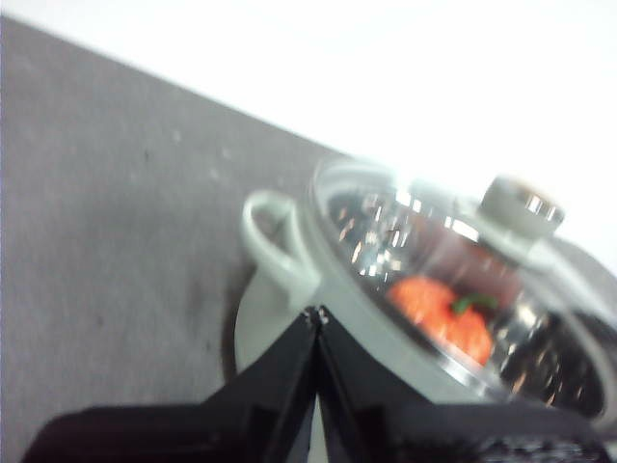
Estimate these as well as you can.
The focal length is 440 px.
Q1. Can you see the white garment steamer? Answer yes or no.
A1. no

